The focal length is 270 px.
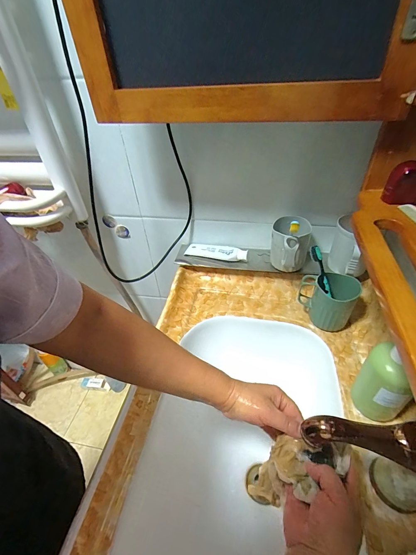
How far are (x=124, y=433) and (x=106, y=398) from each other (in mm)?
1054

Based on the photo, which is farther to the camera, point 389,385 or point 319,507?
point 389,385

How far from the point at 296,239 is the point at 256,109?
0.869 feet

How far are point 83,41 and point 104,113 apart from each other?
0.299 feet

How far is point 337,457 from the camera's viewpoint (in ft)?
1.083

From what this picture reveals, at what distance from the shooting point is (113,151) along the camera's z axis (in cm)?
63.1

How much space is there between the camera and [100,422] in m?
1.254

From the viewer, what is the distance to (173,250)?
2.517ft

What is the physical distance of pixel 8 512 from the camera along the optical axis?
33.5cm

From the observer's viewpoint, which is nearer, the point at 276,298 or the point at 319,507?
the point at 319,507

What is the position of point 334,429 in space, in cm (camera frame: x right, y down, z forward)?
(13.8, 16.6, 29.4)

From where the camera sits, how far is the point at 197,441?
1.881 ft

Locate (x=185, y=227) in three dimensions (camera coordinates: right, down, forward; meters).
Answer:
(-0.061, -0.135, 0.718)

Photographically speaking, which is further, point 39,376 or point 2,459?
point 39,376

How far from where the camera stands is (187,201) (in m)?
0.674

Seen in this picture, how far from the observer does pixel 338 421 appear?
301 millimetres

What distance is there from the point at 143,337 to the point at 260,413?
0.183m

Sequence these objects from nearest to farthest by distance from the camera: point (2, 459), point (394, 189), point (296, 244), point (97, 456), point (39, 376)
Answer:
point (2, 459)
point (394, 189)
point (296, 244)
point (97, 456)
point (39, 376)

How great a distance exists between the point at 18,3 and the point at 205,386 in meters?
0.698

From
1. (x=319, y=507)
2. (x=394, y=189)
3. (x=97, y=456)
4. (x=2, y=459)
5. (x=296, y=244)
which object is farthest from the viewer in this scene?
(x=97, y=456)

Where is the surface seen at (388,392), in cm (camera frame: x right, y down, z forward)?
(25.9, 16.4, 38.5)

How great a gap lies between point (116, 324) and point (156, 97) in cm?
35.3

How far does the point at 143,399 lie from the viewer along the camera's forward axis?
0.482 metres
